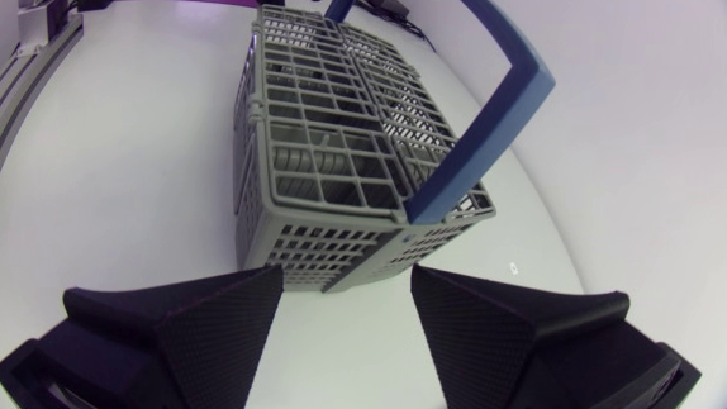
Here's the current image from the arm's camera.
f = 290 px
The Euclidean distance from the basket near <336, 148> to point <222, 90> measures 239 mm.
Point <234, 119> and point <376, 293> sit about 217 mm from each other.
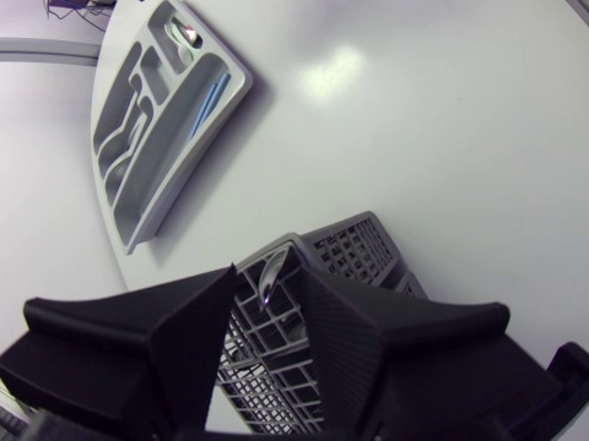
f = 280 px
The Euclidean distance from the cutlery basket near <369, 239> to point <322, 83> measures 149 mm.
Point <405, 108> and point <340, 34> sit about 94 mm from each other.
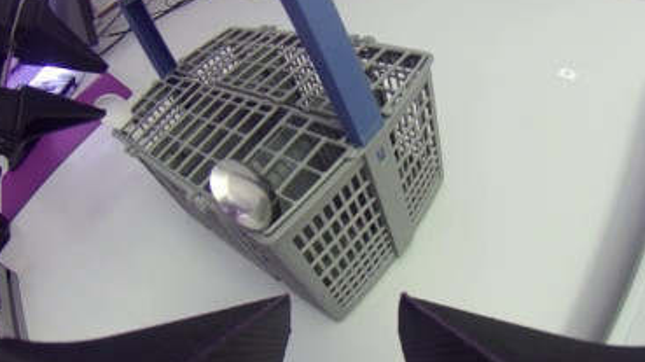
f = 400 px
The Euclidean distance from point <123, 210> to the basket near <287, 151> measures 314 mm.
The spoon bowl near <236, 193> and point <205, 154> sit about 71 mm from each other.
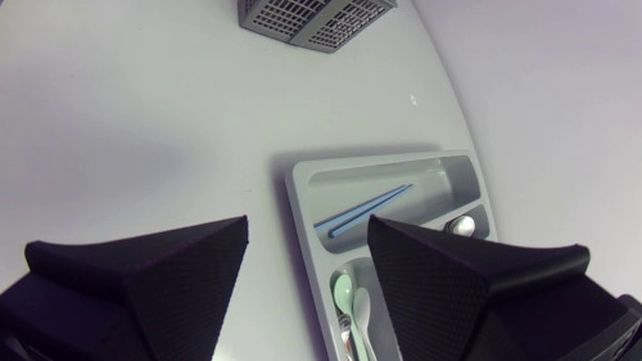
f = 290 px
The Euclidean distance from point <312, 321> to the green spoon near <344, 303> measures 38 mm.
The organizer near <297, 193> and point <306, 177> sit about 17 mm from each other.
